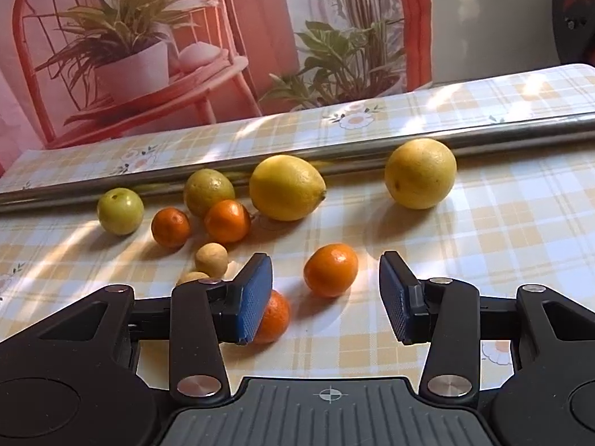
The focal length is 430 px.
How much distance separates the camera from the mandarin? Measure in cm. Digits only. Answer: 27.6
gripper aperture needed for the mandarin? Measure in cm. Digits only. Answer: 3.9
